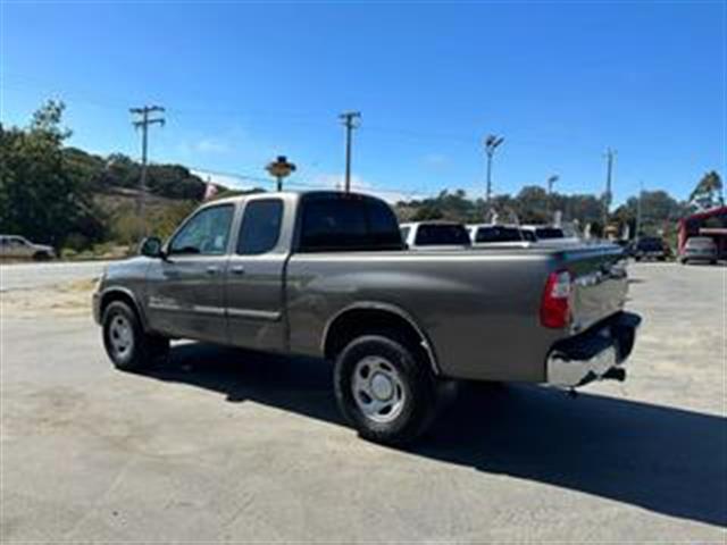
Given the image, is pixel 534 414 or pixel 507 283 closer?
pixel 507 283

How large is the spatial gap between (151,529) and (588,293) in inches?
136

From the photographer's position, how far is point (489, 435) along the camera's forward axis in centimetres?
679

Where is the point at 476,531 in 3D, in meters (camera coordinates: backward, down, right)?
(-4.68, 1.50, 0.65)

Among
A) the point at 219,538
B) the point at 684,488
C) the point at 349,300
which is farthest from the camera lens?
the point at 349,300

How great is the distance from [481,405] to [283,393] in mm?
1992

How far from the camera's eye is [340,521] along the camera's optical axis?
483 centimetres

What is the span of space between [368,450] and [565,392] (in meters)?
2.93

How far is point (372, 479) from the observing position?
5.59 m

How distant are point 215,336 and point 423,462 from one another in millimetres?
2821

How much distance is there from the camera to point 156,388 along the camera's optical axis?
841 cm

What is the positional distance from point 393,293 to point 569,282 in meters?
1.36

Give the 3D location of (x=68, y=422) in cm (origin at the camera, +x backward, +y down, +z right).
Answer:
(-699, 130, -254)

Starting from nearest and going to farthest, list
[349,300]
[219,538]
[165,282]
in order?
[219,538], [349,300], [165,282]

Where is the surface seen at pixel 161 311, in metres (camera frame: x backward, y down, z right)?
(-8.62, 0.42, -2.14)

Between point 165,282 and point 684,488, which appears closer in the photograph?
point 684,488

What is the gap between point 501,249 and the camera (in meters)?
5.90

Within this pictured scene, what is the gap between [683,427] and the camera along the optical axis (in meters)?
7.19

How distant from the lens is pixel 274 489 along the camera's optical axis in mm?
5355

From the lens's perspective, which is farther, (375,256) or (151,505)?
(375,256)

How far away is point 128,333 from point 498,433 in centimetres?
451

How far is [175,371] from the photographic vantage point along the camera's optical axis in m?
9.30

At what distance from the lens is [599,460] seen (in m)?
6.15
